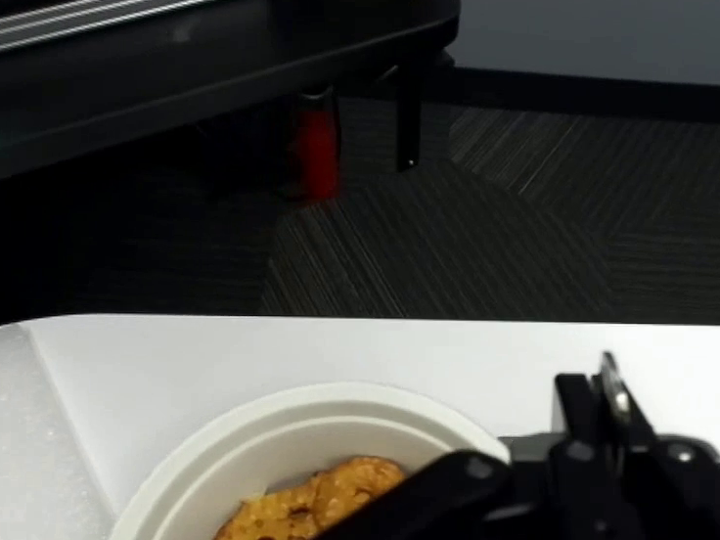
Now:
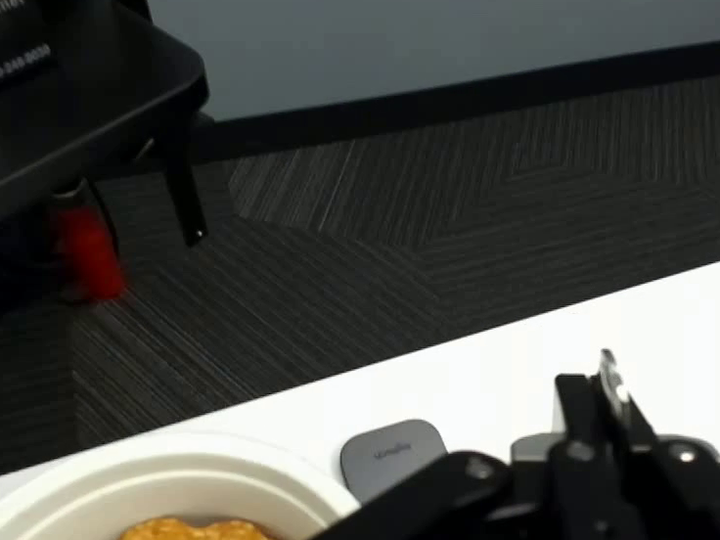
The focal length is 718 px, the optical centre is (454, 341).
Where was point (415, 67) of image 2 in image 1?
[663, 59]
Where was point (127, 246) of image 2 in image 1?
[345, 161]
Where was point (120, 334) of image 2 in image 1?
[316, 238]
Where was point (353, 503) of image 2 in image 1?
[468, 429]
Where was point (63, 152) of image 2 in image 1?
[322, 57]
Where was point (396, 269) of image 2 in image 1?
[580, 252]
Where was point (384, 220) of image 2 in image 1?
[584, 201]
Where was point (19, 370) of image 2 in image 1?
[226, 244]
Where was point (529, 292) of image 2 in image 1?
[706, 314]
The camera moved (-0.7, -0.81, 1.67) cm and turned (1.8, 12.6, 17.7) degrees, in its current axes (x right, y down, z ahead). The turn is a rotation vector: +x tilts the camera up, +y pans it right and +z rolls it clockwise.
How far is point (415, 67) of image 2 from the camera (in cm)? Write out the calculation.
In image 1: (663, 59)
Lens distortion: small
Corrected for the turn = (663, 59) rotated by (-1.8, -12.6, -17.7) degrees = (413, 67)
Disparity in x = 413 - 415 = -2 px, too small to triangulate
Depth ~ 151.9 cm
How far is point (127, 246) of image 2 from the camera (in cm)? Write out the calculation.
In image 1: (345, 161)
Lens distortion: small
Corrected for the turn = (345, 161) rotated by (-1.8, -12.6, -17.7) degrees = (128, 242)
Disparity in y = 242 - 246 = -4 px, too small to triangulate
Depth ~ 135.2 cm
